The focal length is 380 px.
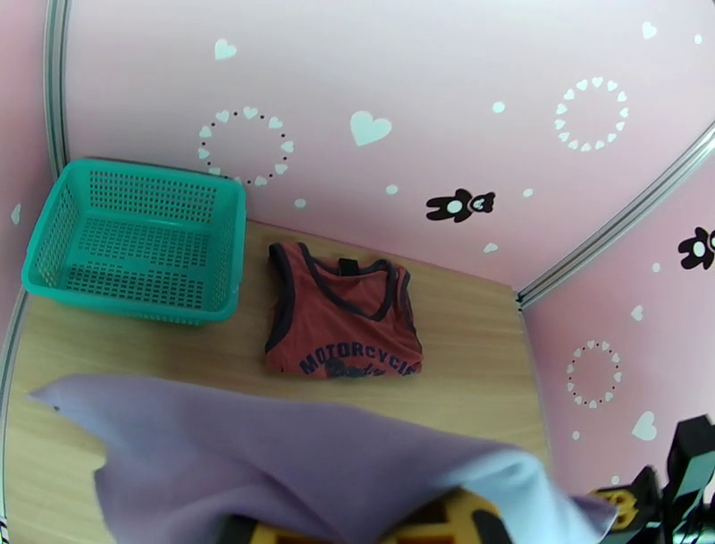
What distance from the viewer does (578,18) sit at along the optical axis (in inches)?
14.97

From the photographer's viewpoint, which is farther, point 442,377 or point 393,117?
point 442,377

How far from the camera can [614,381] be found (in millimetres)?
705

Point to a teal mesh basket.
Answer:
(134,237)

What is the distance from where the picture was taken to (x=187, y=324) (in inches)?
21.63

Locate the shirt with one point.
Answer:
[295, 456]

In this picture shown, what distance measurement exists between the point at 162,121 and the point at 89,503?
0.597m

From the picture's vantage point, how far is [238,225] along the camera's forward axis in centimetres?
56.6

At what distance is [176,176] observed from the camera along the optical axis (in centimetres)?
55.6

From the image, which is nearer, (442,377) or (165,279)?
(165,279)

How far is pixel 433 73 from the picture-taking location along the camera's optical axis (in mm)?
490

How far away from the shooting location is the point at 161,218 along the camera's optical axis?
0.604 meters

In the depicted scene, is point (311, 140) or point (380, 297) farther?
point (380, 297)

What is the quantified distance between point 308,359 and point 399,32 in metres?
0.515

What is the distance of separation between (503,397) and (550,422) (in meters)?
0.225

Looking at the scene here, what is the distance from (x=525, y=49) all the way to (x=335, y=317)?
1.804 ft

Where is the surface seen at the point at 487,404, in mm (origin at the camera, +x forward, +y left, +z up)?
(741, -270, -265)

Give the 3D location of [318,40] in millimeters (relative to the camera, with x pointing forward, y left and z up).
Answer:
(437, 59, 330)

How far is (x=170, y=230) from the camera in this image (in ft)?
2.004
